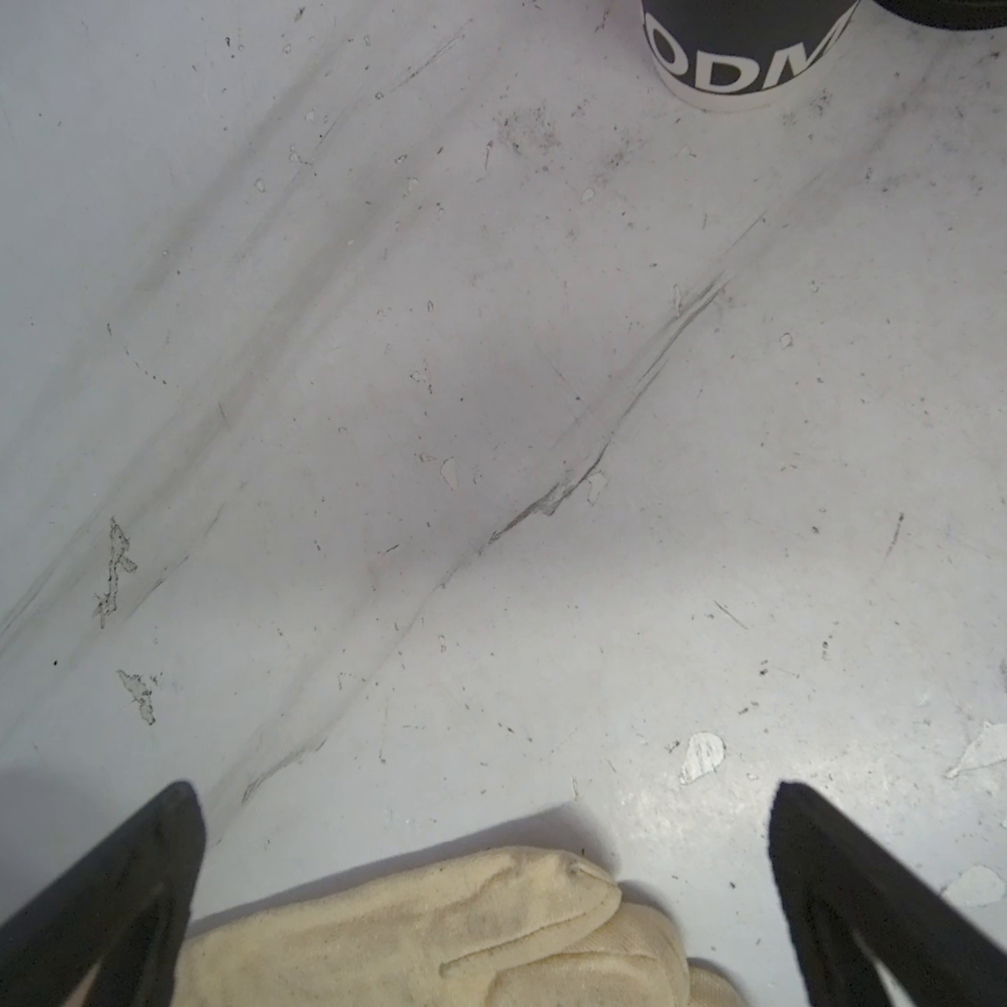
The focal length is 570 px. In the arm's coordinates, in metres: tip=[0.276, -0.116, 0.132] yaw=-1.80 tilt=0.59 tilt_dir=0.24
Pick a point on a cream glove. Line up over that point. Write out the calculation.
Cream glove: at (442, 932)
Going straight down, the gripper lands at: (577, 661)
Gap right in the picture ≈ -0.051 m
Gap up in the picture ≈ -0.095 m
Picture right, in the arm's axes = (cos(yaw), sin(yaw)) = (cos(-1.80), sin(-1.80)) = (-0.227, -0.974)
Picture up, in the arm's axes = (-sin(yaw), cos(yaw)) = (0.974, -0.227)
Move = gap right * picture right + gap up * picture up = -0.051 * (-0.227, -0.974) + (-0.095) * (0.974, -0.227) = (-0.081, 0.071) m
New position = tip + move = (0.276, -0.116) + (-0.081, 0.071) = (0.195, -0.045) m
Distance to move = sqrt((-0.081)^2 + 0.071^2) = 0.108 m
Already lined up (within 0.02 m)? 0.108 >= 0.02, so no
